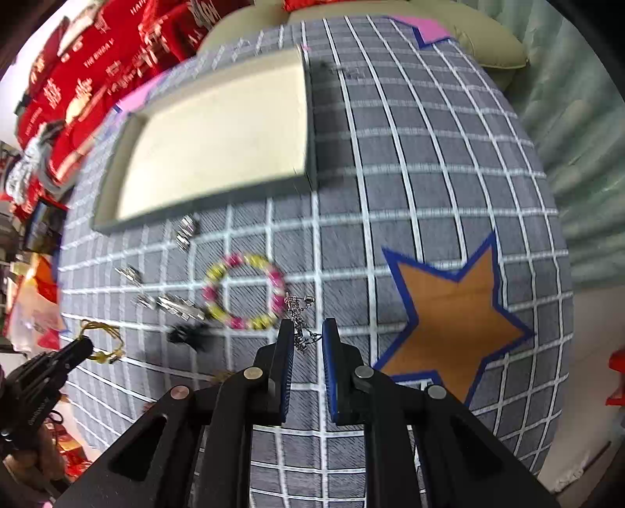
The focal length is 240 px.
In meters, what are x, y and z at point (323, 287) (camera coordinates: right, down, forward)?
(0.013, 0.015, 0.185)

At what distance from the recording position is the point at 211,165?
22.7 cm

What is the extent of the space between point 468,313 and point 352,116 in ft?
0.699

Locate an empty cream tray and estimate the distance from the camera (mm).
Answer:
(218, 132), 235 mm

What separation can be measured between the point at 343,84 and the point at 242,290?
0.250m

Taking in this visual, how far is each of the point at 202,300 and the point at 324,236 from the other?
124mm

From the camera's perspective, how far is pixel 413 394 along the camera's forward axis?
6.6 cm

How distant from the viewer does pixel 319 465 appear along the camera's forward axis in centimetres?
15.9

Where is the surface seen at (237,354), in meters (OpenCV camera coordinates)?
(-0.059, 0.075, 0.191)

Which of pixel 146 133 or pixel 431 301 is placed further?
pixel 146 133

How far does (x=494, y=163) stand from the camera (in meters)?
0.170

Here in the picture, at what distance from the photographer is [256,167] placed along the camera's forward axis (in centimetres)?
21.5

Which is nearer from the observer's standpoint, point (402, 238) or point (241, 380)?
point (241, 380)

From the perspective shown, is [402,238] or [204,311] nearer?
[402,238]

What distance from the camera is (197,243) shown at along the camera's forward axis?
21.6 cm

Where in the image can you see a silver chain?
(299, 315)

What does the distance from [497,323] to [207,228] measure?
27.7cm

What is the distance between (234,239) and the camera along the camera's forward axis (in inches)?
8.18

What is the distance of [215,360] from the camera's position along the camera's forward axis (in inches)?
7.63
